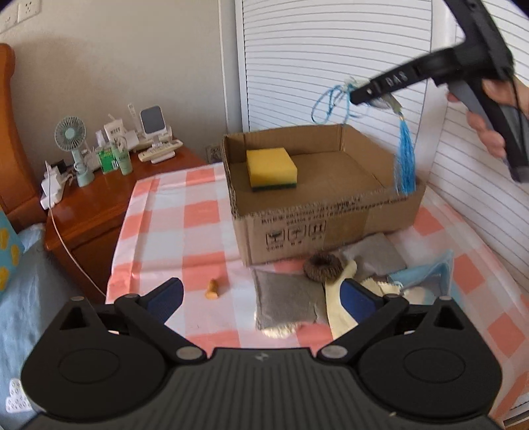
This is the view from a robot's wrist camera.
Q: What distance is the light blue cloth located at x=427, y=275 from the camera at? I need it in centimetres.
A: Close to 22.0 centimetres.
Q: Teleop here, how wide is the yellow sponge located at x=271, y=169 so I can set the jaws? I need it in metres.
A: I'd say 0.071 metres.
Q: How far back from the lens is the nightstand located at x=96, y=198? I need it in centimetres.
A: 52.0 centimetres, roughly.
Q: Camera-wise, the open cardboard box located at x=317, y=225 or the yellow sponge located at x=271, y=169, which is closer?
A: The open cardboard box is closest.
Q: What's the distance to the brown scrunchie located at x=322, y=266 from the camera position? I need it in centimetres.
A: 25.6 centimetres or so.
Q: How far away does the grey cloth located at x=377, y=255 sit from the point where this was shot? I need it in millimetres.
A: 263 millimetres or so.
